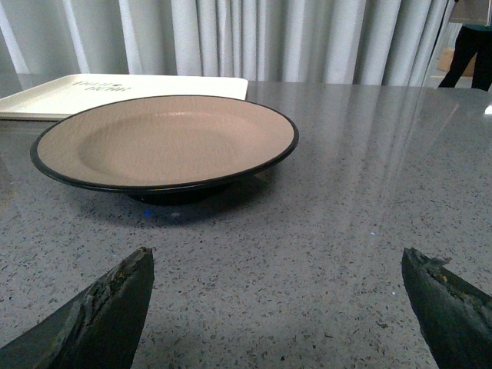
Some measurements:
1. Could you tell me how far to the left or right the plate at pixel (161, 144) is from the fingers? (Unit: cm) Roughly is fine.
10 to the left
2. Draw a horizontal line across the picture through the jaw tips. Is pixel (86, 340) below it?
yes
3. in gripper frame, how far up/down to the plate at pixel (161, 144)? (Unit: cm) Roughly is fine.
5 down
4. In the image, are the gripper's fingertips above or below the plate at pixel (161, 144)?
below
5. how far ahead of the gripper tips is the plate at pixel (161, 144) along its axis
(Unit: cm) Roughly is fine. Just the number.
22
